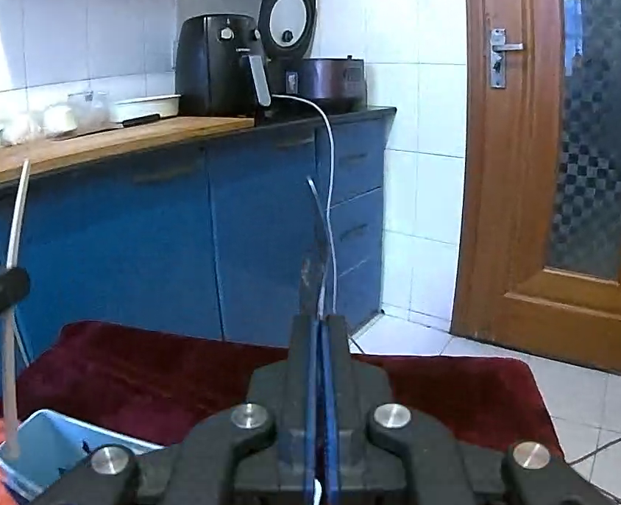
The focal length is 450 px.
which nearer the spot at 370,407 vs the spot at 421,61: spot at 370,407
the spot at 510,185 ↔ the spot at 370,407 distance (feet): 4.4
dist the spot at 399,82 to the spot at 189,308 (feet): 3.3
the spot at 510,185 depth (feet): 4.2
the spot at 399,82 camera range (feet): 4.6
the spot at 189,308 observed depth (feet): 3.1
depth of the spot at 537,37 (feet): 3.5
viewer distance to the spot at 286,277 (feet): 4.0
